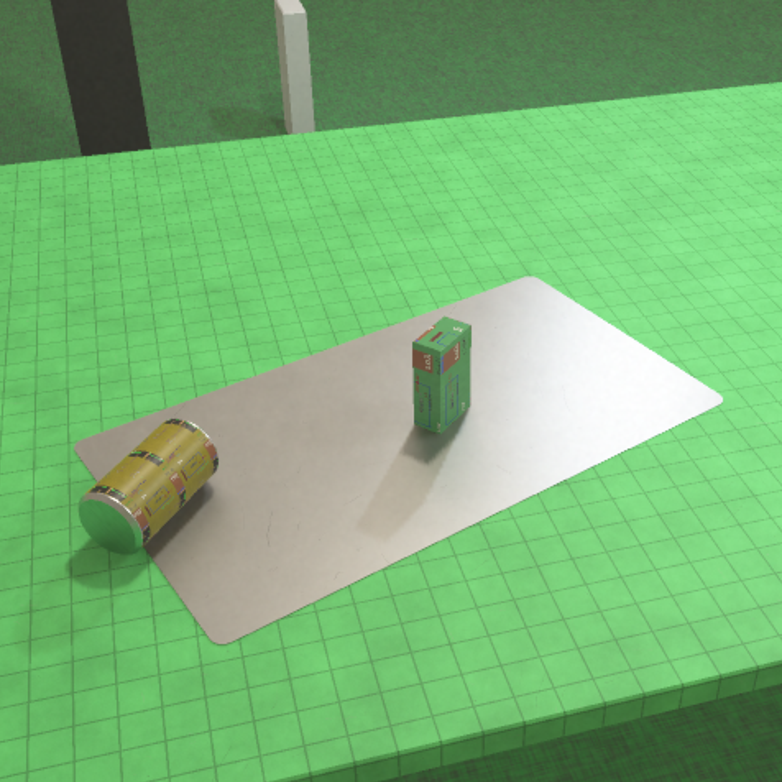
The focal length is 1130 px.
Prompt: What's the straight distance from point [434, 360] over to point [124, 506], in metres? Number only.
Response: 0.312

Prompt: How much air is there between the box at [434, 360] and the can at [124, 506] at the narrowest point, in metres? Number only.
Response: 0.198

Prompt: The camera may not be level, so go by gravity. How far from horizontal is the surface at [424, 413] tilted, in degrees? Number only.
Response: 90

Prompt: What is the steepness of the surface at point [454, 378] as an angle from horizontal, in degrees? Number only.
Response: 90

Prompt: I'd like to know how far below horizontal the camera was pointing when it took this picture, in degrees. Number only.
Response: 35

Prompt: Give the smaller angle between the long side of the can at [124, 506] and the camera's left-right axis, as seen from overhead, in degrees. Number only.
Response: 63

